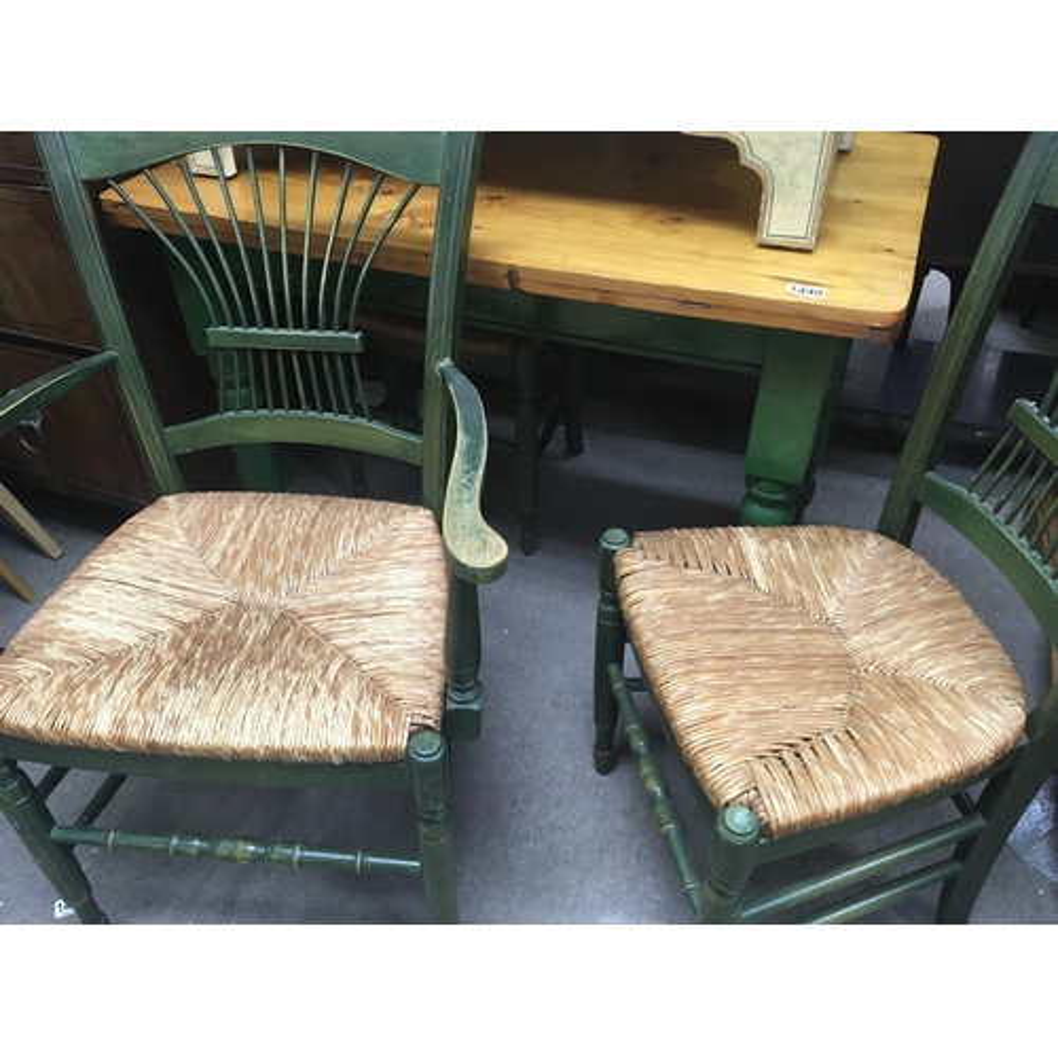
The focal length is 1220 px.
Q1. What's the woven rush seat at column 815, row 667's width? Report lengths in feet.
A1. Best guess: 1.5 feet.

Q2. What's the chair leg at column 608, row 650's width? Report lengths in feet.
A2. Best guess: 0.1 feet.

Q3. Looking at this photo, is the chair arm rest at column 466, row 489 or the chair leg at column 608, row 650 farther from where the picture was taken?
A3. Probably the chair leg.

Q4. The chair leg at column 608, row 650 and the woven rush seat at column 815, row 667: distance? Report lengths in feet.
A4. 1.0 feet

